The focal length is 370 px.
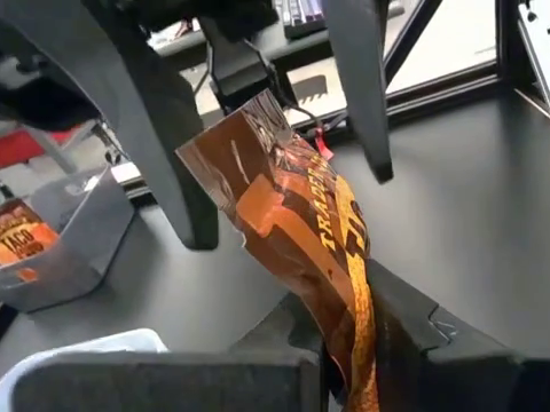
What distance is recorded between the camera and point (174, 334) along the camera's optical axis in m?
0.379

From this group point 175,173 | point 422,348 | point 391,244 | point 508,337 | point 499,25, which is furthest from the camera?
point 499,25

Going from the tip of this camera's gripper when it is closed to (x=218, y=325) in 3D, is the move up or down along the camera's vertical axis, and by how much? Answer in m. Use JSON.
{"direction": "down", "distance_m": 0.096}

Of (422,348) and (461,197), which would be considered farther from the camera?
(461,197)

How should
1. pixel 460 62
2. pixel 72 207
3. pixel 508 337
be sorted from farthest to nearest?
pixel 72 207 > pixel 460 62 > pixel 508 337

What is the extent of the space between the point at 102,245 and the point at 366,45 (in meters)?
0.509

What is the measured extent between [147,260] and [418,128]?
40.3cm

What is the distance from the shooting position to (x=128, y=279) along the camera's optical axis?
481mm

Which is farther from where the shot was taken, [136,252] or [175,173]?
[136,252]

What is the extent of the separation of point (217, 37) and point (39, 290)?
37.8 cm

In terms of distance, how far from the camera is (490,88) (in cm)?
49.3

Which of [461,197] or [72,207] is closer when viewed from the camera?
[461,197]

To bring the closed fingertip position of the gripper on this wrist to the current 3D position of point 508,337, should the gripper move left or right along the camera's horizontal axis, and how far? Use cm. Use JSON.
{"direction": "right", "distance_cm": 14.6}

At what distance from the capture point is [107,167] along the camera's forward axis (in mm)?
580

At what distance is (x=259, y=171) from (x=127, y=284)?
44.9 cm

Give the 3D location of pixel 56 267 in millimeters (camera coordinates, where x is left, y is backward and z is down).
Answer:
(251, -454, 71)

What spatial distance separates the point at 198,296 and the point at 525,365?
1.303 ft

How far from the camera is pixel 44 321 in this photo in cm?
48.4

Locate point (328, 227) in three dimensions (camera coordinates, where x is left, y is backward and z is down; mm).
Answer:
(-11, -77, 4)

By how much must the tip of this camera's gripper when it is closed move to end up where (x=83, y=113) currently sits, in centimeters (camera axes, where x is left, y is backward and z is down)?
(9.9, -5.2, -5.8)

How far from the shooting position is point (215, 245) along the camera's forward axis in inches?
3.85

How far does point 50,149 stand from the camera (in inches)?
110.88

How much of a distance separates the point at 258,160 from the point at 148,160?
0.033m

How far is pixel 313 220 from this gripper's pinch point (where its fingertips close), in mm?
40

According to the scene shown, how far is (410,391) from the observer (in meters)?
0.066

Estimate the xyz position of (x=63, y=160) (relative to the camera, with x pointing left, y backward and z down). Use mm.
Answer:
(1547, -2893, -333)

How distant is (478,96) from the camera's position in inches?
19.63
